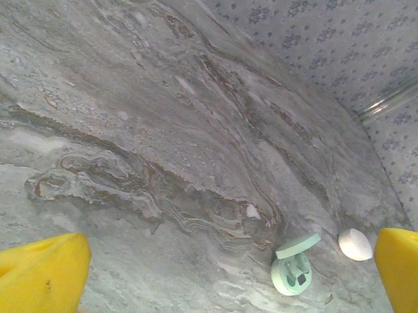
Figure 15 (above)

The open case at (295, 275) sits 249 millimetres from the gripper's fingertips.
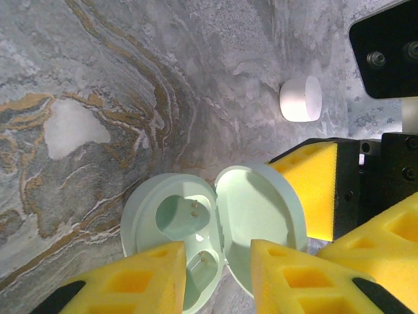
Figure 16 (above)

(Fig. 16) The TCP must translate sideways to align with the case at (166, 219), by 19 millimetres left.
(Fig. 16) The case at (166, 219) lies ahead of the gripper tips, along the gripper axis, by 12 millimetres.
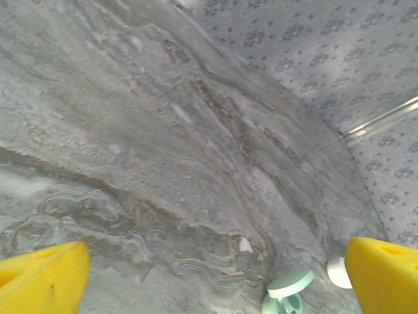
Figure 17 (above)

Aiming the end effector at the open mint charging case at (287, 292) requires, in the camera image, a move down.
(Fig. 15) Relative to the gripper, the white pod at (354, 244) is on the right.
